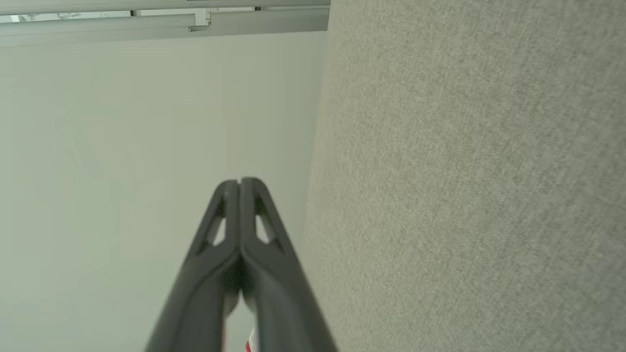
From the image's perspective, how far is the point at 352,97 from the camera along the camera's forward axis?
0.354 m

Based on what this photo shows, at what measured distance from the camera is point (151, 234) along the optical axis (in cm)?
87.9

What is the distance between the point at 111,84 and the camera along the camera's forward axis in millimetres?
676

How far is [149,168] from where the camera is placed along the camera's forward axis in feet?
2.583

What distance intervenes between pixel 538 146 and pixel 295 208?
772mm

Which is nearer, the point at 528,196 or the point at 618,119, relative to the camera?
the point at 618,119

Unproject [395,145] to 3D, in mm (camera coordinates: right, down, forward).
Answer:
(53, -20, 287)

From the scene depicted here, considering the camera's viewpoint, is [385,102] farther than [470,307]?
Yes

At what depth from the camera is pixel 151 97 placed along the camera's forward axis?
0.711 metres

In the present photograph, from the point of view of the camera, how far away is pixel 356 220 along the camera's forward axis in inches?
14.05

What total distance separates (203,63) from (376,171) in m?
0.493

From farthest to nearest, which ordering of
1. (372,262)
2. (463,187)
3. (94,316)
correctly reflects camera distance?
(94,316)
(372,262)
(463,187)

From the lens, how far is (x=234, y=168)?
2.750 ft

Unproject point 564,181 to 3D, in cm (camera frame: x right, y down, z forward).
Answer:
(9.0, 0.2, 17.0)

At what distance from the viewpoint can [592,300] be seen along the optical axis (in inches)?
6.52

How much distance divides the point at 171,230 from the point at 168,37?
429 mm

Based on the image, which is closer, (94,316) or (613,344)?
(613,344)

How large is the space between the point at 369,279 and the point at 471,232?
0.424ft

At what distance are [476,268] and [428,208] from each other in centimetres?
4.6

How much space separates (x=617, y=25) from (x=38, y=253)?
1004 mm

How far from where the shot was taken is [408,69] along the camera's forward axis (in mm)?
265

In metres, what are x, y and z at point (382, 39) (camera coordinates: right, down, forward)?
(0.047, -0.094, 0.297)

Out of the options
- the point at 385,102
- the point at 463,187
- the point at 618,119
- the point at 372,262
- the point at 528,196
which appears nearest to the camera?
the point at 618,119
